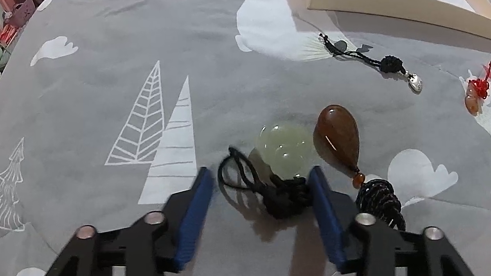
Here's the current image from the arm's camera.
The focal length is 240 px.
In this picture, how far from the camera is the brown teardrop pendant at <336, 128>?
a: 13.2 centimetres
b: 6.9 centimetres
a
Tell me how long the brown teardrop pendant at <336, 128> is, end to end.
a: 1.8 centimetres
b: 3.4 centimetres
b
